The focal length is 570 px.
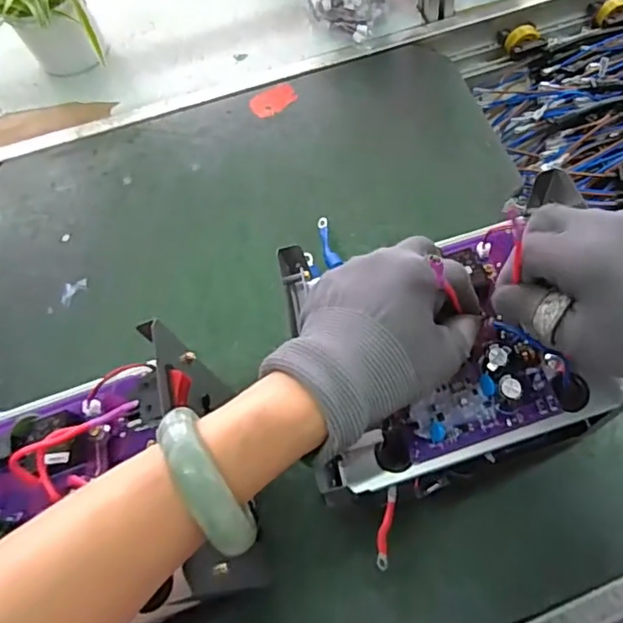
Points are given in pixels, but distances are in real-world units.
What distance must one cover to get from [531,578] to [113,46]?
777 mm

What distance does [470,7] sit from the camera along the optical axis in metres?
0.684

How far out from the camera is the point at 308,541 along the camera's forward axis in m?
0.500

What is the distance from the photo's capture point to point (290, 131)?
25.92 inches

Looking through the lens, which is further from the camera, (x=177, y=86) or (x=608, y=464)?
(x=177, y=86)

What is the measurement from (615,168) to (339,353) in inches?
19.57

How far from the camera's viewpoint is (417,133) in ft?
2.023

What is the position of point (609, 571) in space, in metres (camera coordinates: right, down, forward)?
(0.224, 0.187, 0.449)

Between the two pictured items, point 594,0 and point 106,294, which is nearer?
point 106,294

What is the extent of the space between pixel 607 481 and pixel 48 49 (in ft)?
2.573

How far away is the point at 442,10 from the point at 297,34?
0.657 feet

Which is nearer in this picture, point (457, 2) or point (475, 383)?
point (475, 383)

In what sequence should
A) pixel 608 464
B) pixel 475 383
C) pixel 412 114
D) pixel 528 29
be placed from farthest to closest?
pixel 528 29 > pixel 412 114 > pixel 608 464 > pixel 475 383

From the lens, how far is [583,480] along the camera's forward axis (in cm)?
46.5

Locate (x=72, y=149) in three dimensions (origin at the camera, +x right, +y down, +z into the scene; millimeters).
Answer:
(-286, -203, 701)

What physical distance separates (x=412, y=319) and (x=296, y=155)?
393 millimetres

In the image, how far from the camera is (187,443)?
27.7 cm

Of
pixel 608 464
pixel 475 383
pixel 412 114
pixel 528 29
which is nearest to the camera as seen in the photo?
pixel 475 383

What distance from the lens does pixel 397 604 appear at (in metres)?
0.478

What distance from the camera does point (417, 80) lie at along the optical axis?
653 mm

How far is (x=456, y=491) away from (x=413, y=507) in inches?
1.45

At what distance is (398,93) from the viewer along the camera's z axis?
645 millimetres

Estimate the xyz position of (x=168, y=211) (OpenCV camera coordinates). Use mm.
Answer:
(-156, -117, 644)
